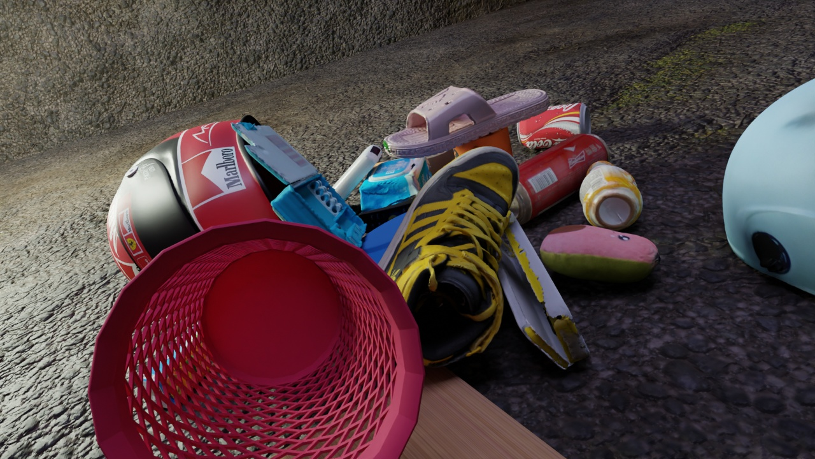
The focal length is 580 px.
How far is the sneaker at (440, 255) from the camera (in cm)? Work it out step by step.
Edges: (464, 154), (440, 364)
Actual size across the line of sight ≈ 18.6 cm
Apparent size = √((464 − 440)² + (364 − 154)²) = 211 px
Depth = focal length × actual size ÷ apparent size = 580 × 18.6 ÷ 211 = 51.1 cm
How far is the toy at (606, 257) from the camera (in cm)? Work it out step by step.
Edges: (541, 245), (656, 264)
Actual size across the line of sight ≈ 11.3 cm
Apparent size = √((656 − 541)² + (264 − 245)²) = 117 px
Depth = focal length × actual size ÷ apparent size = 580 × 11.3 ÷ 117 = 56.0 cm
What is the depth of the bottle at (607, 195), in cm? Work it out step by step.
Edges: (608, 161), (608, 228)
Actual size across the line of sight ≈ 7.7 cm
Apparent size = 228 − 161 = 67 px
Depth = focal length × actual size ÷ apparent size = 580 × 7.7 ÷ 67 = 66.7 cm
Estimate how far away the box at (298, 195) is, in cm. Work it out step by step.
Edges: (244, 122), (357, 246)
Actual size across the line of sight ≈ 18.3 cm
Apparent size = √((357 − 244)² + (246 − 122)²) = 168 px
Depth = focal length × actual size ÷ apparent size = 580 × 18.3 ÷ 168 = 63.2 cm
